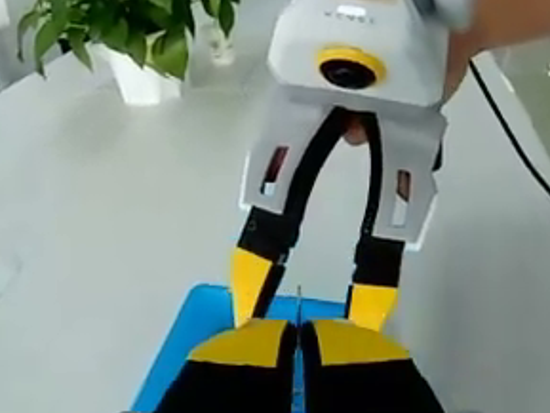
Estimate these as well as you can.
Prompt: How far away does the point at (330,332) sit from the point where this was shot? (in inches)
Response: About 4.2 in.

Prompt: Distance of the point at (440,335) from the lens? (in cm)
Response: 27.5 cm.

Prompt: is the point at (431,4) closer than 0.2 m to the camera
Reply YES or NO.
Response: YES

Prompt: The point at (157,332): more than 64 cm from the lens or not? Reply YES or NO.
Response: NO

